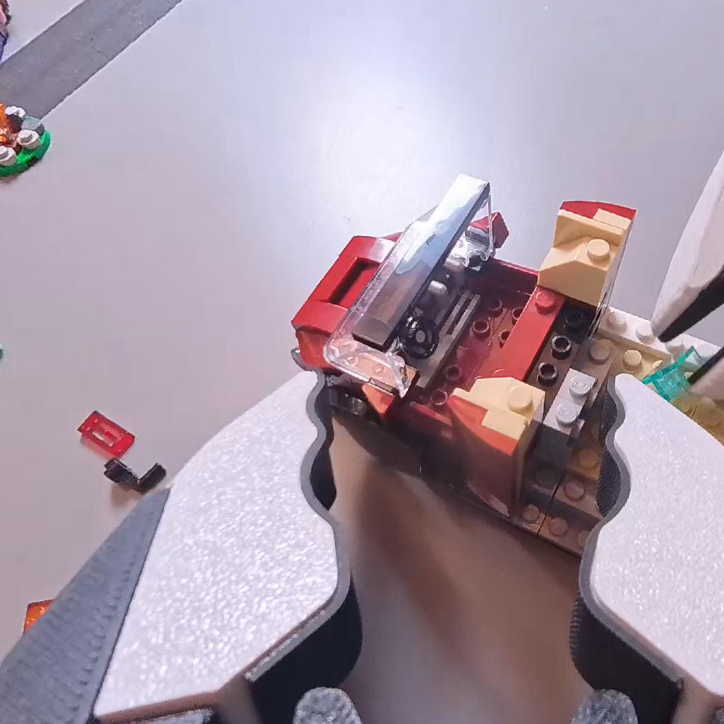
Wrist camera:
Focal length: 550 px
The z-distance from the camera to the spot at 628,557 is 7.0 cm.
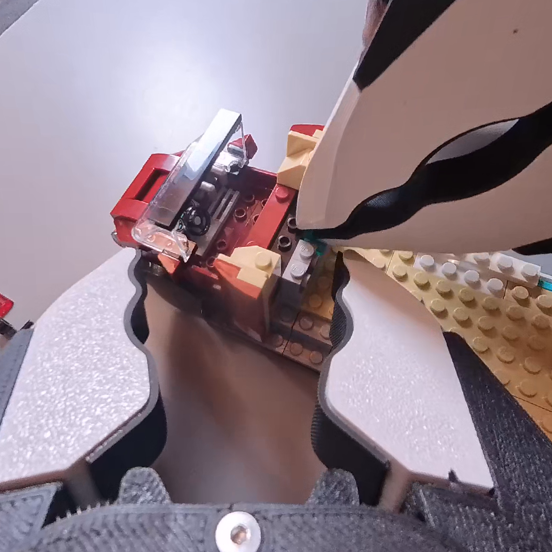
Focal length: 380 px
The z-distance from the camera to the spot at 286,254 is 13.0 cm.
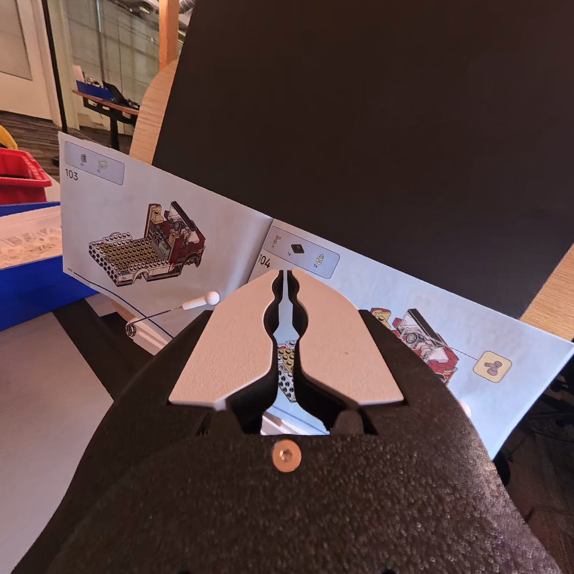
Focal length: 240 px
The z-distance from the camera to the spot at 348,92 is 15.0 cm.
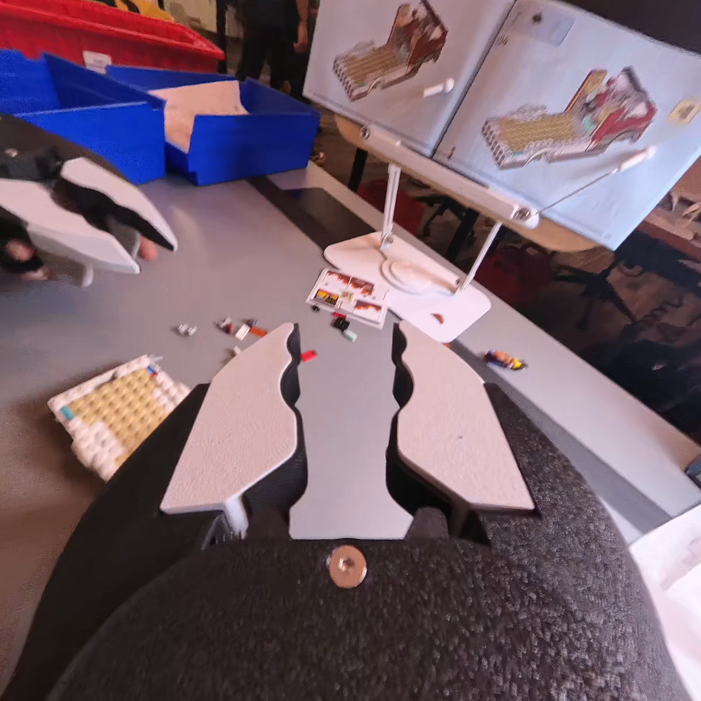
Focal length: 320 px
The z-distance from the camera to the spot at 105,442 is 20.3 cm.
